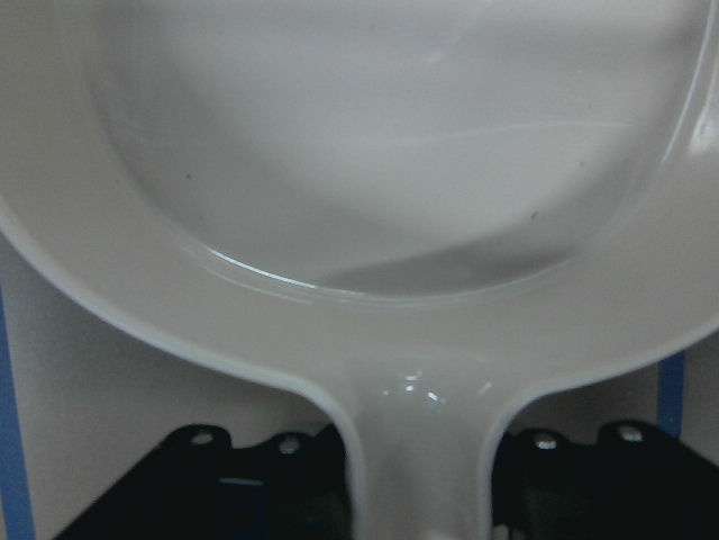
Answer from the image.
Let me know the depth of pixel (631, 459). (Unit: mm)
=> It's about 102 millimeters away.
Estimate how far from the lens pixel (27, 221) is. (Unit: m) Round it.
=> The depth is 0.13 meters.
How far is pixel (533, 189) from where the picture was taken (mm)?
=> 178 millimeters, roughly.
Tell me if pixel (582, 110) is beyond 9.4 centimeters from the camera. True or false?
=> true
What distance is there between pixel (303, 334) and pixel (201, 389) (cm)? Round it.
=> Somewhere around 5 centimeters.
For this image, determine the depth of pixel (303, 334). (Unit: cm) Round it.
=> 16 centimeters.
